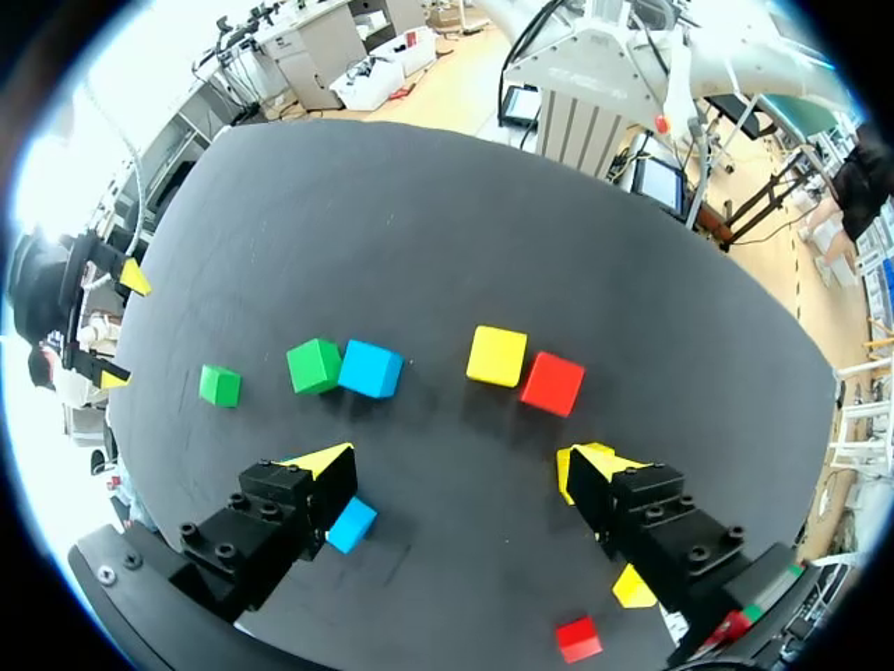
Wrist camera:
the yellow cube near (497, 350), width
roughly 3.0cm
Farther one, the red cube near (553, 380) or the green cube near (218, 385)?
the green cube
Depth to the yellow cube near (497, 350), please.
roughly 16.9cm
